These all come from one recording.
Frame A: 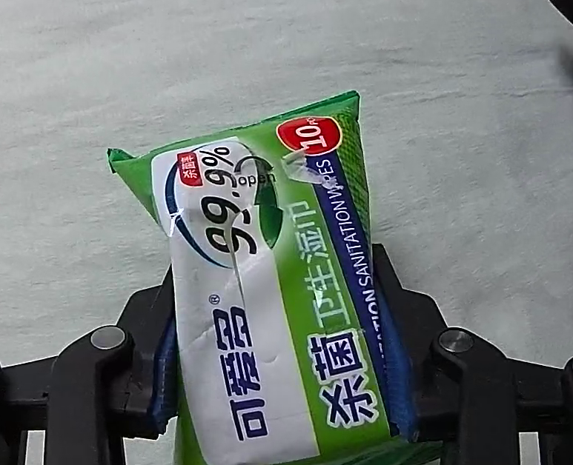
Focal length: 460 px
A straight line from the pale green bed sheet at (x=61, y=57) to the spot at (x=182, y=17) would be 64 millimetres long.
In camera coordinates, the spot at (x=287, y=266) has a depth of 95 millimetres.
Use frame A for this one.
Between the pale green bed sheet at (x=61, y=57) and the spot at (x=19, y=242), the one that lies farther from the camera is the pale green bed sheet at (x=61, y=57).
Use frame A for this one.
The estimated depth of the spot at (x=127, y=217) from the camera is 166 millimetres.
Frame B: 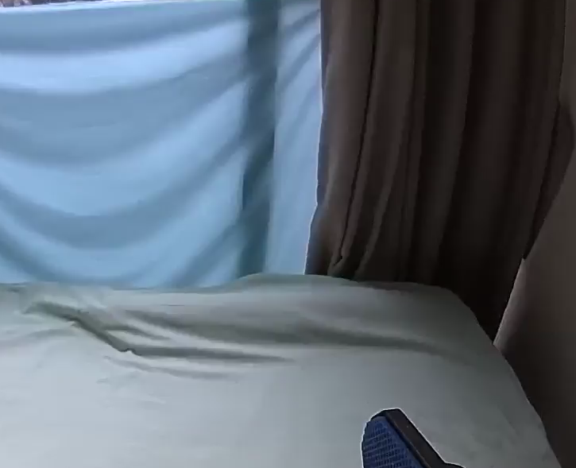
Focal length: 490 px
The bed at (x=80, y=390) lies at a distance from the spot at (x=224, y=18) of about 825 millimetres.
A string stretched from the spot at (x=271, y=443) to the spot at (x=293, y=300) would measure 316 millimetres.
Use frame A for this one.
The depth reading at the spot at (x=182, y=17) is 204 millimetres.
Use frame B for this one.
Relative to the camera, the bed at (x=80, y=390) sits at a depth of 756 millimetres.
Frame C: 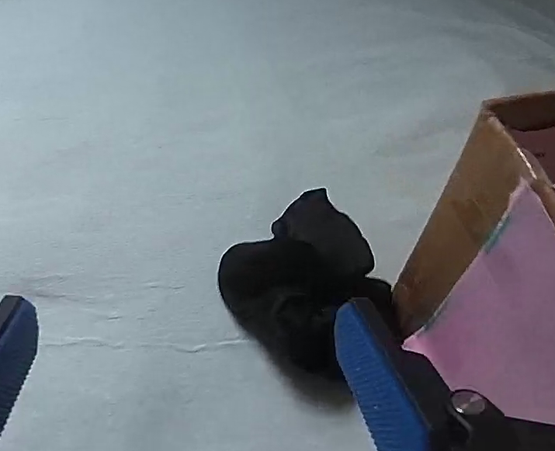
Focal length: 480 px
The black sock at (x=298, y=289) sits 166 millimetres from the camera.
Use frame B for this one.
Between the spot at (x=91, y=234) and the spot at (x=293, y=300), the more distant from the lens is the spot at (x=91, y=234).
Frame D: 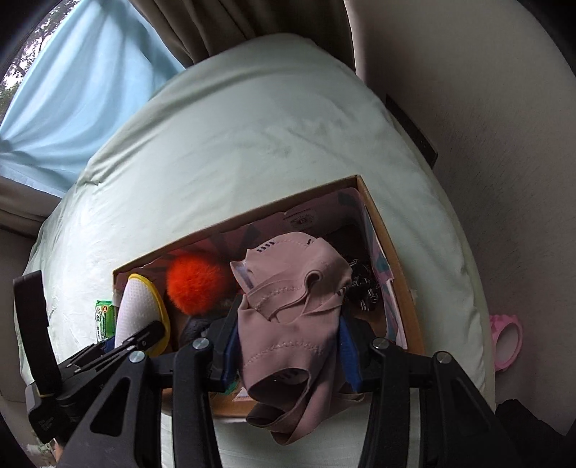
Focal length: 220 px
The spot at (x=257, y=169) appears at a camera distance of 299 millimetres.
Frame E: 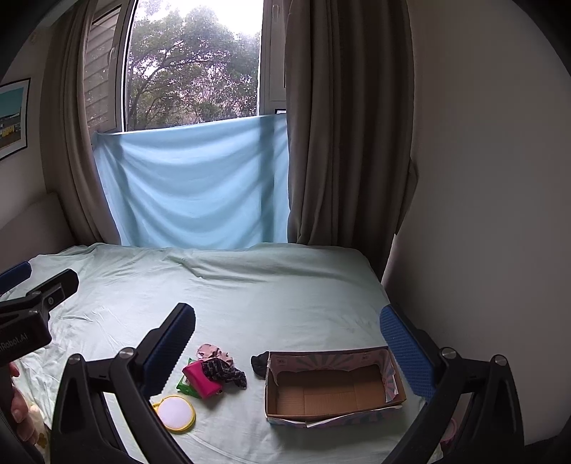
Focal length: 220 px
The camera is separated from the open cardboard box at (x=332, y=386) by 460 millimetres.
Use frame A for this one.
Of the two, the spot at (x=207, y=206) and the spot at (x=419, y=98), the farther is the spot at (x=419, y=98).
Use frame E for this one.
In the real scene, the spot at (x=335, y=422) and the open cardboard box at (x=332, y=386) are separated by 122 millimetres, point to point.
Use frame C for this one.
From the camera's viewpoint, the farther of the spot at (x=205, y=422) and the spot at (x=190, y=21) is the spot at (x=190, y=21).
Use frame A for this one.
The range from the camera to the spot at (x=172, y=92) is 187 millimetres.
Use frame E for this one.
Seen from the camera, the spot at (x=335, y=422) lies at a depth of 340 millimetres.
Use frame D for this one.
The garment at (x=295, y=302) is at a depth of 103 millimetres.
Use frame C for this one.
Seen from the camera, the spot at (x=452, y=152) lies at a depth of 246 millimetres.
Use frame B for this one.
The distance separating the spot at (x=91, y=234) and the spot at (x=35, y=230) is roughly 144 millimetres.
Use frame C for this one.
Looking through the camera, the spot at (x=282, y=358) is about 169 millimetres away.
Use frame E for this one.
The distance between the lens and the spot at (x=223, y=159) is 1006 millimetres.
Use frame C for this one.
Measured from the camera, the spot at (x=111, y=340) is 163 millimetres away.
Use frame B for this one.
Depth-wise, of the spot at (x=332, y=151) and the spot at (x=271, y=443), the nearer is the spot at (x=271, y=443).
